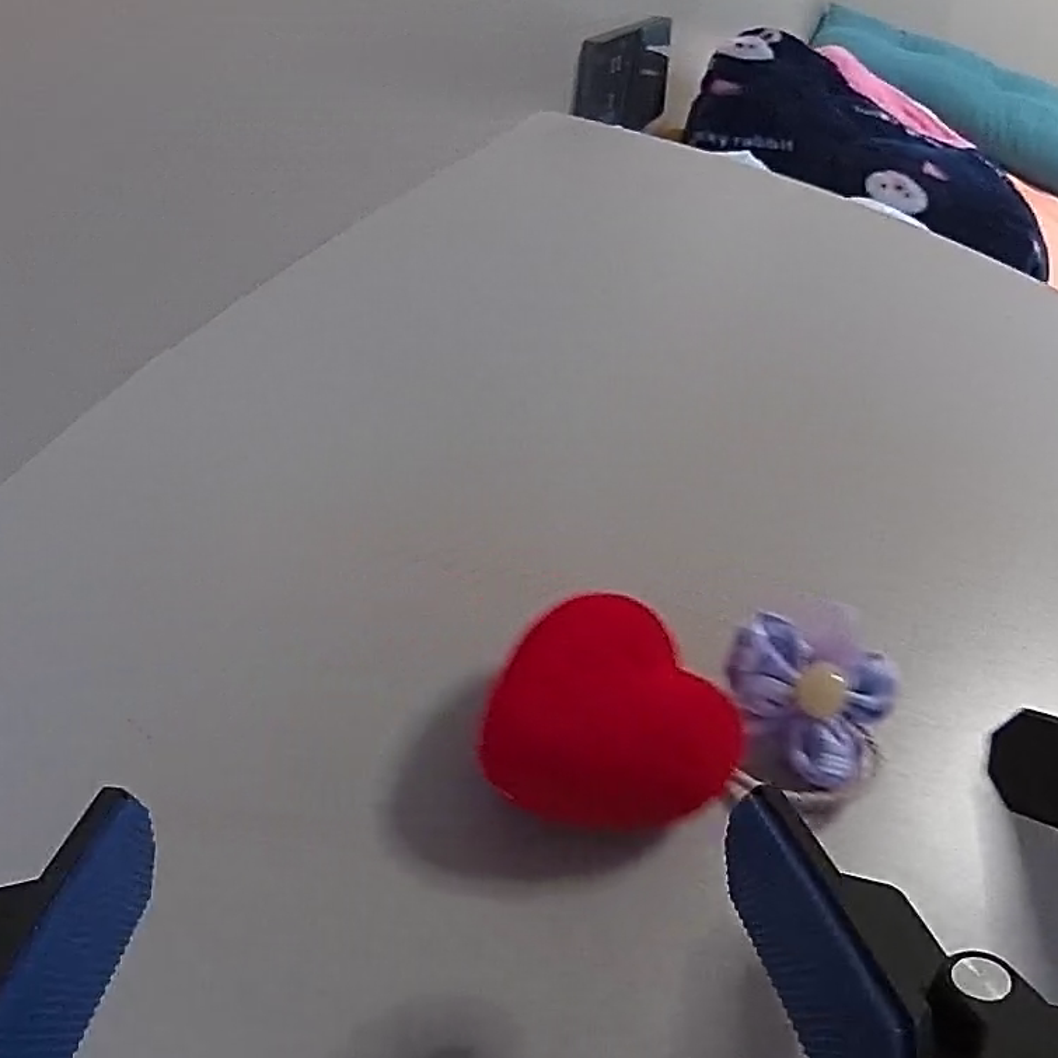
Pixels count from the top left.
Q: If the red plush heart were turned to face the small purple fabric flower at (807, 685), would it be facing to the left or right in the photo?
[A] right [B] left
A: [A]
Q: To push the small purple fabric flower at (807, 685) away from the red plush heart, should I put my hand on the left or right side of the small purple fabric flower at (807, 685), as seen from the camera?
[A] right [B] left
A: [B]
